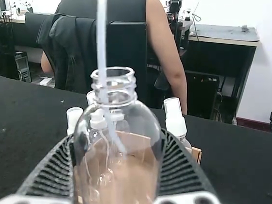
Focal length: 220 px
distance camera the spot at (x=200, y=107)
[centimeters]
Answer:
177.0 cm, roughly.
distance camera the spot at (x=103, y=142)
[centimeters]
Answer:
11.1 cm, roughly.
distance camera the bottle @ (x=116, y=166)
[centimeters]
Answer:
11.3 cm, roughly.
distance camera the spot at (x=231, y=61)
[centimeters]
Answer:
169.8 cm, roughly.
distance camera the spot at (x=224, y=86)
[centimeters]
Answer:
181.5 cm, roughly.
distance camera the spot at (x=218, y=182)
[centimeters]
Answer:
33.1 cm, roughly.
